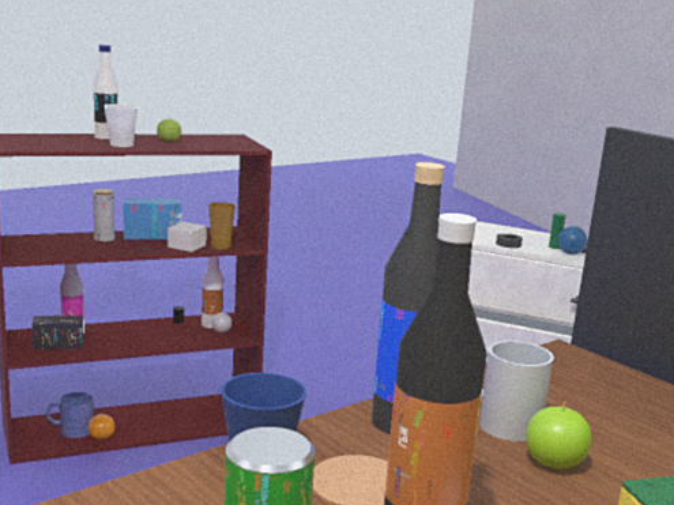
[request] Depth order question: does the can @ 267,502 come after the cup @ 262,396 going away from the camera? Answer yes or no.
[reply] no
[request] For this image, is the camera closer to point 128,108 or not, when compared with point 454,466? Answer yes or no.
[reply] no
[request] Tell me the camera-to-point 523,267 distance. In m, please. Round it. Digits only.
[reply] 2.0
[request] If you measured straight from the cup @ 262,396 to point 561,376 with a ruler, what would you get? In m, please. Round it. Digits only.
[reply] 0.4
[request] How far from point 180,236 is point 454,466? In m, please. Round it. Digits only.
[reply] 1.7
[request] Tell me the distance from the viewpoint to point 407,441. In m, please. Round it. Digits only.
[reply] 0.8
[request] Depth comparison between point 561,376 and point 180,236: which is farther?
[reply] point 180,236
